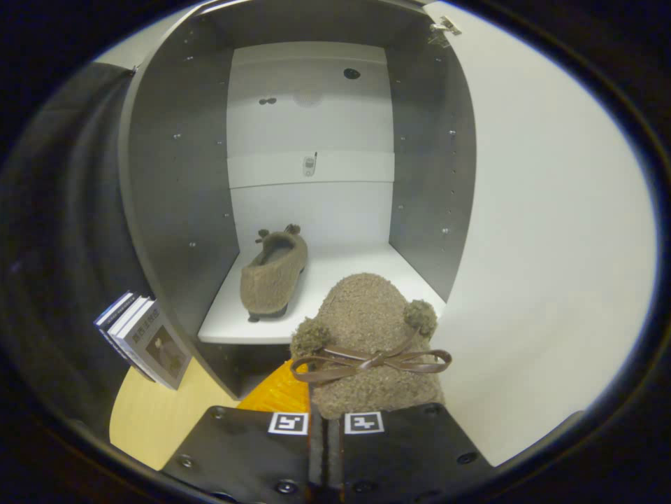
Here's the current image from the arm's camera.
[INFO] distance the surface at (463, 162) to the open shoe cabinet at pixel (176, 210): 348 millimetres
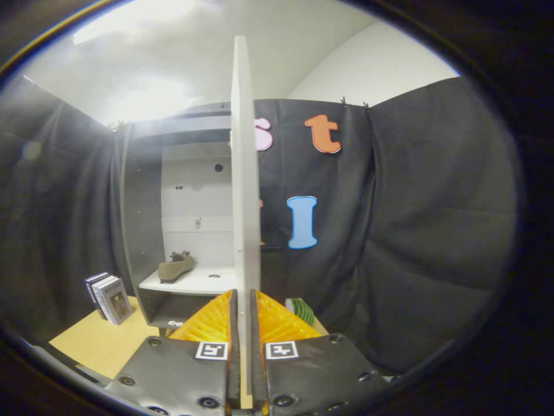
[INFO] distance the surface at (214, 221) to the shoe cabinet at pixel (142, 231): 304 millimetres
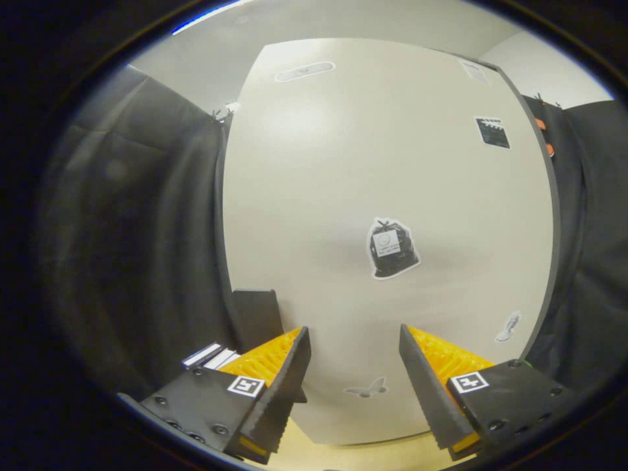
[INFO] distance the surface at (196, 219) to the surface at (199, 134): 463 millimetres
